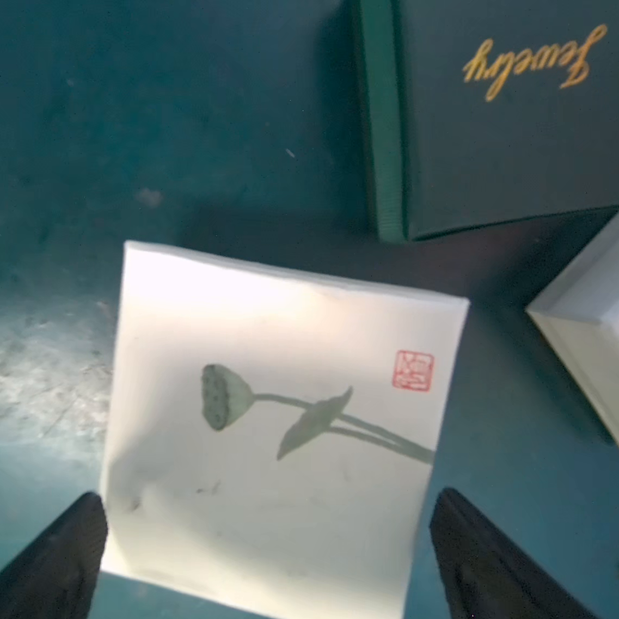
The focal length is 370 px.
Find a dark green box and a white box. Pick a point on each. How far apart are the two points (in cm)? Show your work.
Dark green box: at (487, 146), depth ≈ 10.6 cm
White box: at (262, 515), depth ≈ 9.7 cm
Offset in the image plane ≈ 11.6 cm
Depth offset = 10.6 − 9.7 = 0.9 cm
Total distance = √(offset in the image plane² + depth offset²) = √(11.6² + 0.9²) = 11.6 cm
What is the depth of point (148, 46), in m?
0.12
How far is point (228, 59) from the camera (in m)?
0.13
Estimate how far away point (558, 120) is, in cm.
10.9
